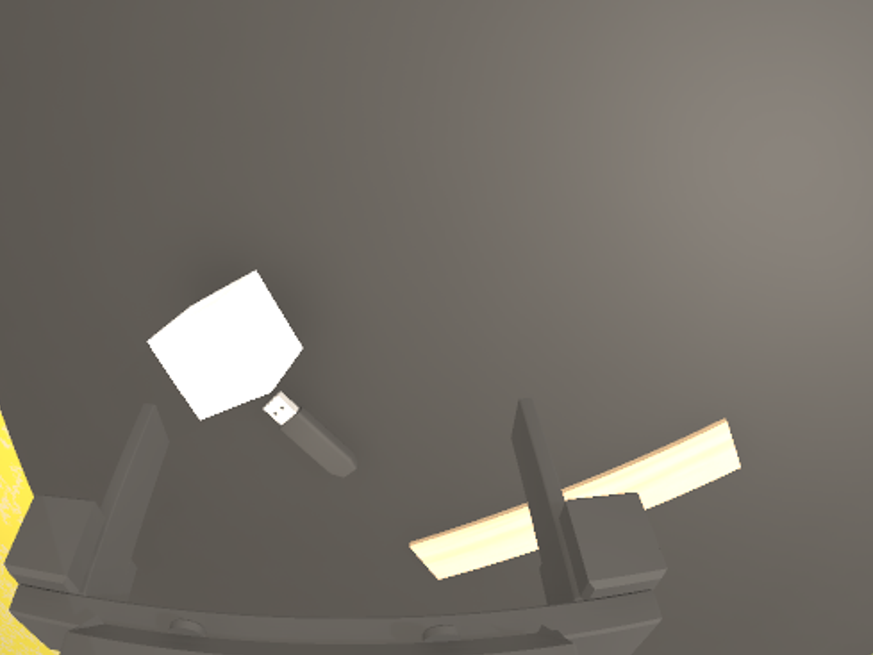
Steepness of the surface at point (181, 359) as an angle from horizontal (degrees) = 0 degrees
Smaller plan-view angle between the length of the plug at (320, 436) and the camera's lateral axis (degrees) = 47 degrees
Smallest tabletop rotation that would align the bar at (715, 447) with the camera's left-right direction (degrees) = 32 degrees
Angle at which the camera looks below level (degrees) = 64 degrees
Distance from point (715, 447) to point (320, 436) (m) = 0.185 m
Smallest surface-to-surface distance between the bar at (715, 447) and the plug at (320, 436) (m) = 0.057 m
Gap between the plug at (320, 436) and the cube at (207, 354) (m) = 0.015 m
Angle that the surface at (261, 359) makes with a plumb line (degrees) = 1 degree
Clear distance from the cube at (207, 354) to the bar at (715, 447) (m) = 0.122 m
